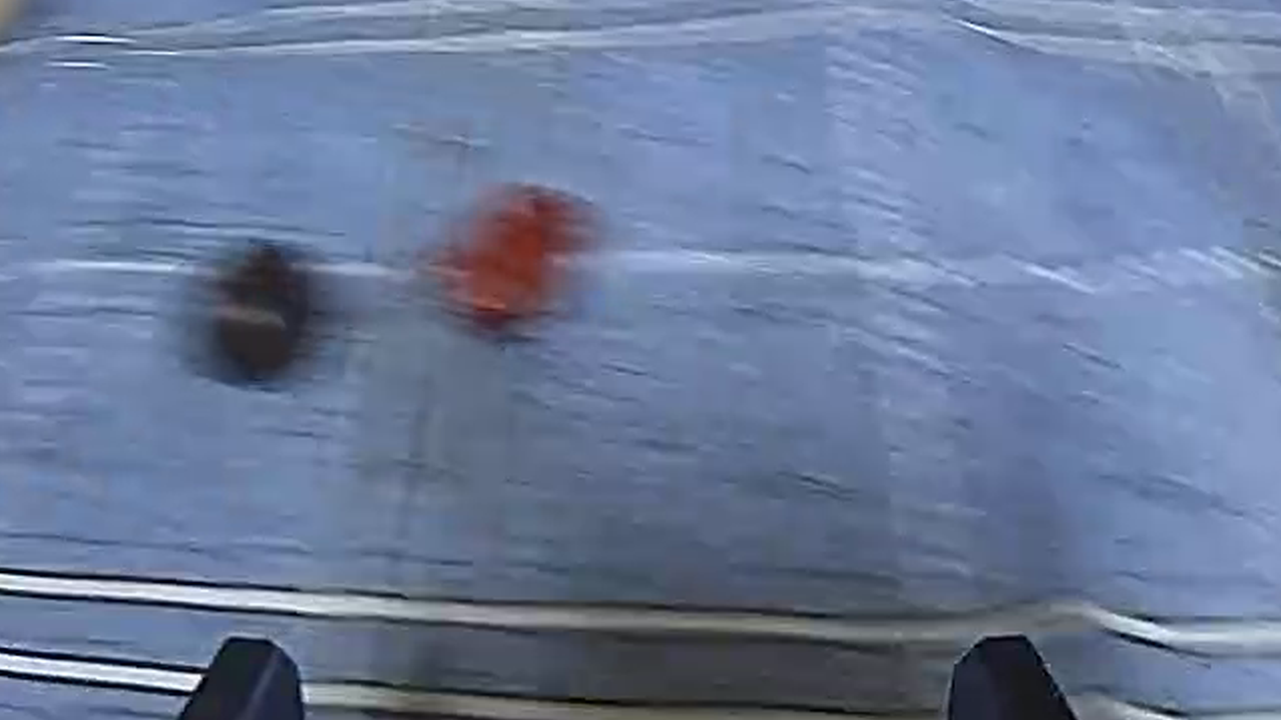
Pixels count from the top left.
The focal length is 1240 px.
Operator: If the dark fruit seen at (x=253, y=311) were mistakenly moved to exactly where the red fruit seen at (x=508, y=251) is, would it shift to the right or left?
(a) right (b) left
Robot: a
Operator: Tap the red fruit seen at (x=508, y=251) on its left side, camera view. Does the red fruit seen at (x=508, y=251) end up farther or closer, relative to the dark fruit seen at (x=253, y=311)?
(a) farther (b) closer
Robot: a
